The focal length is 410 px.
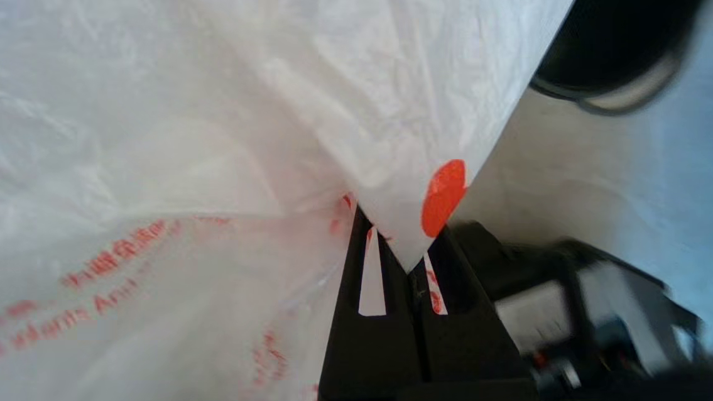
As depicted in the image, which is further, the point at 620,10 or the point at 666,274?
the point at 666,274

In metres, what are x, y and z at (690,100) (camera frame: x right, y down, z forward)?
(0.626, -0.187, 0.768)

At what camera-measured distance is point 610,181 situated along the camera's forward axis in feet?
2.627

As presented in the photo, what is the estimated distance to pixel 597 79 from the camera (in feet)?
1.452

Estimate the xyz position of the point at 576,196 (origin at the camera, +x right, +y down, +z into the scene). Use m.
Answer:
(0.429, -0.008, 0.799)

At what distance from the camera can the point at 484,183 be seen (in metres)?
0.751

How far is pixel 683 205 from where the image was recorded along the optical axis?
2.799 feet

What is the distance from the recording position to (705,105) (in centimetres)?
77.8

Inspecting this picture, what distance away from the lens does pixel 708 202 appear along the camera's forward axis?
0.862 meters

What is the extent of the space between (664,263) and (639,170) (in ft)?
0.823

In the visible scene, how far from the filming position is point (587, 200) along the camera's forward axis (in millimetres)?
806

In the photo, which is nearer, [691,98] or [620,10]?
[620,10]

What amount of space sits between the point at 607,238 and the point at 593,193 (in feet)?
0.384

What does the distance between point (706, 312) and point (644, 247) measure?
0.291 meters

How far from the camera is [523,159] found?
2.463 ft

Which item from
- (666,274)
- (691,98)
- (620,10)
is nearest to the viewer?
(620,10)

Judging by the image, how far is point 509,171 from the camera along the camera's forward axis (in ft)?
2.474

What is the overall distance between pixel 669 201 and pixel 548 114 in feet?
1.195

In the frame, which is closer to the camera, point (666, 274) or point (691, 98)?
point (691, 98)

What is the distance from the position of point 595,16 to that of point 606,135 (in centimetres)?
35.2

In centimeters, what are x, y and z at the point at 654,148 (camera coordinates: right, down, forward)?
(58.0, -10.1, 79.3)

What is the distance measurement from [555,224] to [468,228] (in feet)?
0.680

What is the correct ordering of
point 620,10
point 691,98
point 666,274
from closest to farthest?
point 620,10, point 691,98, point 666,274
